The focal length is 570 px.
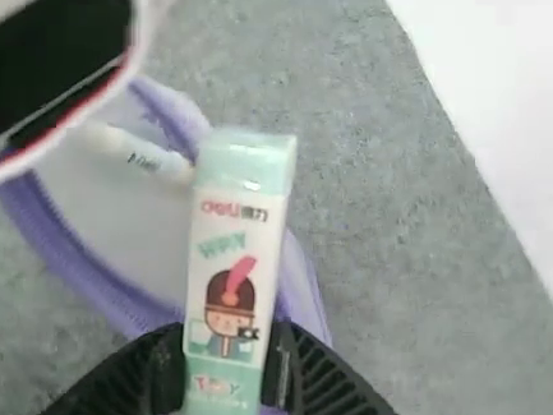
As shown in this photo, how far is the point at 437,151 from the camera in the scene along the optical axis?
1.463 feet

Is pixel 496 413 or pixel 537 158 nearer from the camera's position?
pixel 496 413

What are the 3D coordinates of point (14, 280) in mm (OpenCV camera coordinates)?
(-127, 35, 277)

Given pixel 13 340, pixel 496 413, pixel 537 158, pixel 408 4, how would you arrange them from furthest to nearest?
pixel 408 4 > pixel 537 158 > pixel 496 413 > pixel 13 340

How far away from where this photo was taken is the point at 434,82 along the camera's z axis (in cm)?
47.0

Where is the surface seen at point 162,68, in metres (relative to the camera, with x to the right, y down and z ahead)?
(-0.070, -0.086, 0.359)

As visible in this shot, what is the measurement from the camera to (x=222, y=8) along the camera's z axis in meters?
0.400

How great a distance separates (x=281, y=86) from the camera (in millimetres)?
399

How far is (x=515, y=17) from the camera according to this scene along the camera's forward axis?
40.7 centimetres

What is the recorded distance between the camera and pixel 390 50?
464mm

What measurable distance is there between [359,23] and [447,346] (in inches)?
9.94

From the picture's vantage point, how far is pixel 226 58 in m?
0.385

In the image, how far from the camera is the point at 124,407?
3.73 inches

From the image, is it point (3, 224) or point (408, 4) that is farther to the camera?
point (408, 4)

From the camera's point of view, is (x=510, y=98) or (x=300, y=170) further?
(x=510, y=98)

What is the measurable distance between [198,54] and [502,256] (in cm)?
26.5

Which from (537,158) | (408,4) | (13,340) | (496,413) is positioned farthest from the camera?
(408,4)

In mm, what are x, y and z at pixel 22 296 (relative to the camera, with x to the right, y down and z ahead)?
(-123, 43, 276)

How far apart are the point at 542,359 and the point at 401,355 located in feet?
0.404

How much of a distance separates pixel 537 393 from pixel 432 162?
7.03 inches

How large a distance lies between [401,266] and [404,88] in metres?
0.149

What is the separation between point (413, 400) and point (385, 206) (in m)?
0.129

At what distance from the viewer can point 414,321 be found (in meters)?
0.375
